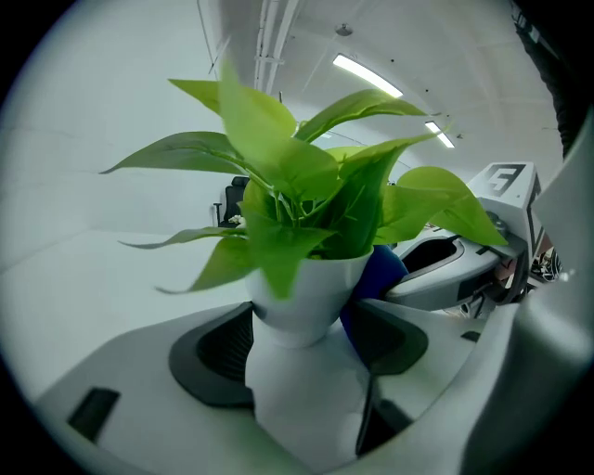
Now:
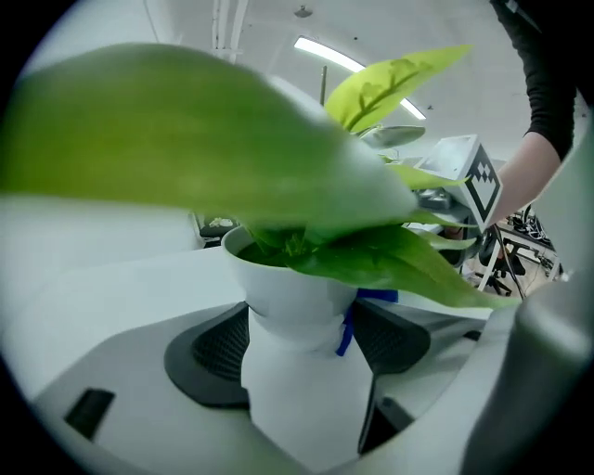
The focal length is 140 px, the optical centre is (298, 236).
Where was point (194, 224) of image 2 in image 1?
[214, 215]
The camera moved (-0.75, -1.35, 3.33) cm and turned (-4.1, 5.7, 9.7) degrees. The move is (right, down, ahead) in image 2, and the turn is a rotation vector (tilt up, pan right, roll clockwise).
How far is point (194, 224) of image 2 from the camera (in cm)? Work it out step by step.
Match in image 1: (214, 215)
Lens distortion: too large to triangulate
Depth by eye: about 166.7 cm
